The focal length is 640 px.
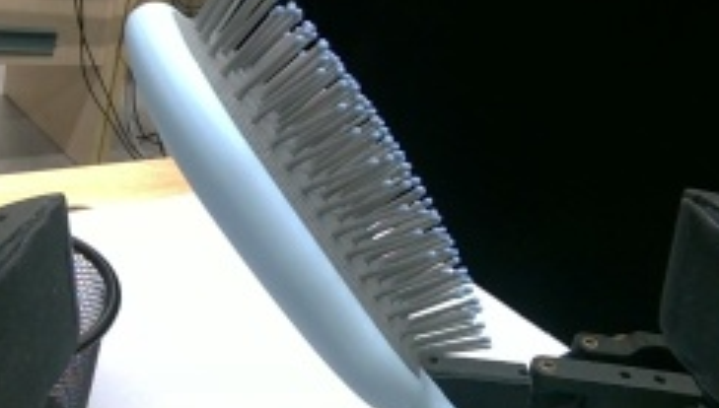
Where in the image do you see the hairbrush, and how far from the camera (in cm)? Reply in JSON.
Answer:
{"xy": [267, 211], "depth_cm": 12.9}

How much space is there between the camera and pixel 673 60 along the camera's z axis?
1121 mm

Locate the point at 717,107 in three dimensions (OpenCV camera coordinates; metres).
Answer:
(0.581, -0.158, 1.092)

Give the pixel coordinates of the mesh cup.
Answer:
(51, 403)

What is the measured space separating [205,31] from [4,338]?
9.1cm

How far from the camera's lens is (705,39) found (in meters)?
1.08

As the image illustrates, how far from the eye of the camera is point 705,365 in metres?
0.09

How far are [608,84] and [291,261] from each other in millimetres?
1193

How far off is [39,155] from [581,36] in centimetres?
141.0

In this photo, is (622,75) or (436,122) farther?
(436,122)

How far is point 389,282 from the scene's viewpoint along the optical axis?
15.1cm

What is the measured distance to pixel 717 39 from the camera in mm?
1070

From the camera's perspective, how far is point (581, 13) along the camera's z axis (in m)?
1.22

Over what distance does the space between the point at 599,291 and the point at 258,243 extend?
123.3 cm

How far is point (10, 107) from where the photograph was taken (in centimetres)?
189.8

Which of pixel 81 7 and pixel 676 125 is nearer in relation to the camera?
pixel 676 125

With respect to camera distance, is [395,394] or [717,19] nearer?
[395,394]

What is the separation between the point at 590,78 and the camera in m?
1.23

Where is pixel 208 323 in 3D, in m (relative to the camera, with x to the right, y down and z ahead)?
(-0.096, 0.076, 0.403)
